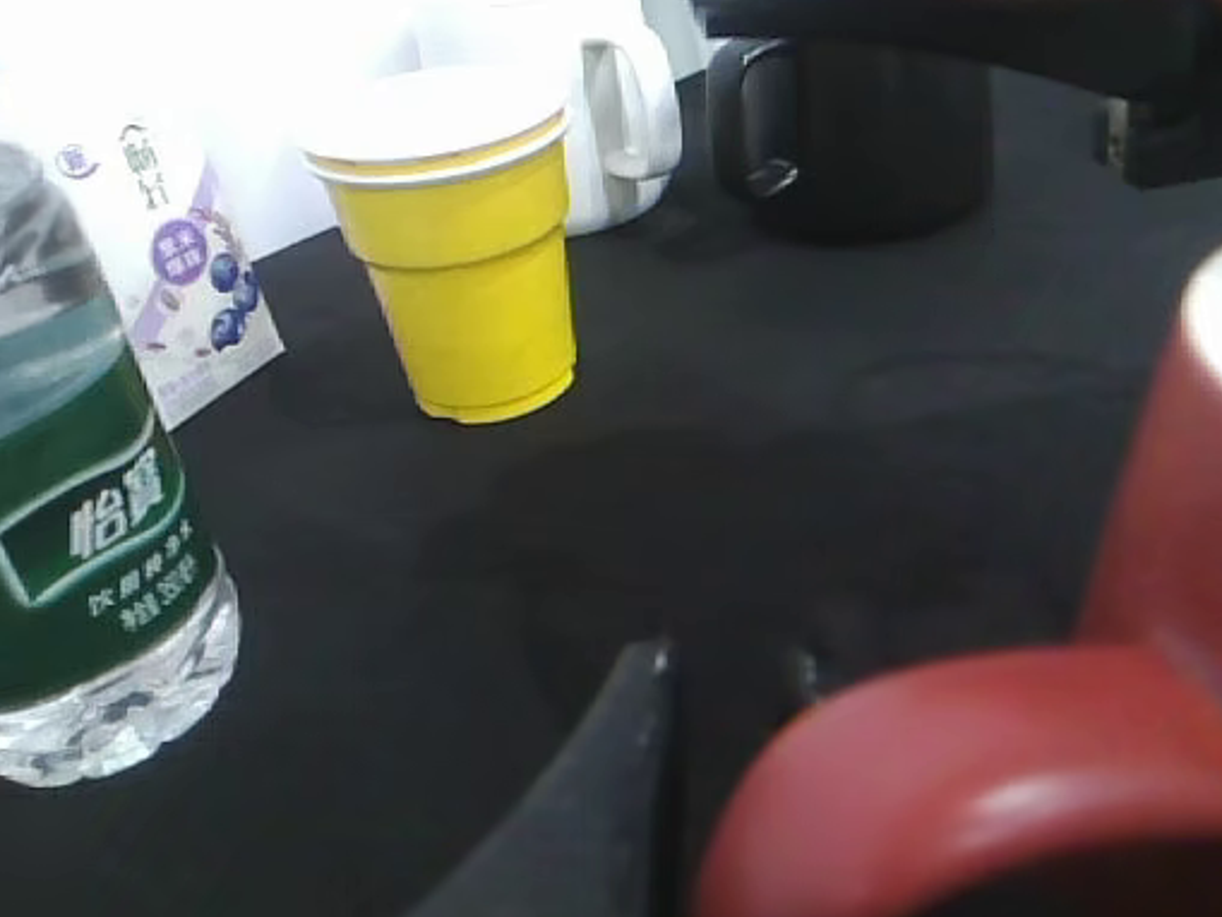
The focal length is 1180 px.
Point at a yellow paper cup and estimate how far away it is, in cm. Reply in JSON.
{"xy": [466, 248], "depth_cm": 30.1}
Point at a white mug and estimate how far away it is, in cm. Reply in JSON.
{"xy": [608, 80], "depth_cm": 41.8}
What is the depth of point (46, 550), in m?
0.206
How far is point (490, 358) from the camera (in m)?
0.321
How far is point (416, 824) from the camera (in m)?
0.211
